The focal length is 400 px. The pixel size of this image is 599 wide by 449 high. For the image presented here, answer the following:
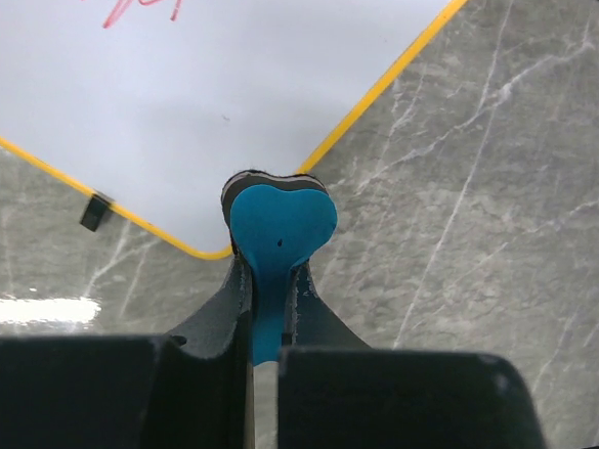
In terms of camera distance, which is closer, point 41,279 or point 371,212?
point 41,279

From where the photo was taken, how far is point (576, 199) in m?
0.49

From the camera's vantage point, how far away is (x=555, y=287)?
0.49 meters

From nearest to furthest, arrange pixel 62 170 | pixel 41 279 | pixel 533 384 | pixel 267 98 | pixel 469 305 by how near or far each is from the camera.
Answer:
pixel 267 98 → pixel 62 170 → pixel 41 279 → pixel 469 305 → pixel 533 384

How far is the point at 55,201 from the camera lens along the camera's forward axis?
11.64 inches

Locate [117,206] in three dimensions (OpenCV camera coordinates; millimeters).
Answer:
(-131, -13, 286)

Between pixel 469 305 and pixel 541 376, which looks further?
pixel 541 376

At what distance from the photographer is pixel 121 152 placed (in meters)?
0.26

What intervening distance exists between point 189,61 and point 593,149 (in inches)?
19.80

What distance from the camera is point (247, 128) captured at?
0.801 feet

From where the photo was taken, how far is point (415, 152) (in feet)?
1.32

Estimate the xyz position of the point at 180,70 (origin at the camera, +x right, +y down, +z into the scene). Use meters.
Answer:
(-0.068, -0.088, 0.225)

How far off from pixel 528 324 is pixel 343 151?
1.034 ft

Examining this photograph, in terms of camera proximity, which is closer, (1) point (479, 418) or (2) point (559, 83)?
(1) point (479, 418)

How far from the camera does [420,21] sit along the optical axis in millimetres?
204

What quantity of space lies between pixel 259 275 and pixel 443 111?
0.35 metres

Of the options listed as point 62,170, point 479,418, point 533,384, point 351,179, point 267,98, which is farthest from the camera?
point 533,384

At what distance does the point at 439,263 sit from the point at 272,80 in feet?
0.93

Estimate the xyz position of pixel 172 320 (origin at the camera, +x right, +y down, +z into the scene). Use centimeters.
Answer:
(-10.6, 8.0, 33.3)

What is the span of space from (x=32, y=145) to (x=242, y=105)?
14.8 centimetres

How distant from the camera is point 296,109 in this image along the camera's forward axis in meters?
0.23

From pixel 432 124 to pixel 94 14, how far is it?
1.032 feet

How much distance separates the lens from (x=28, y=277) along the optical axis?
29.3 centimetres
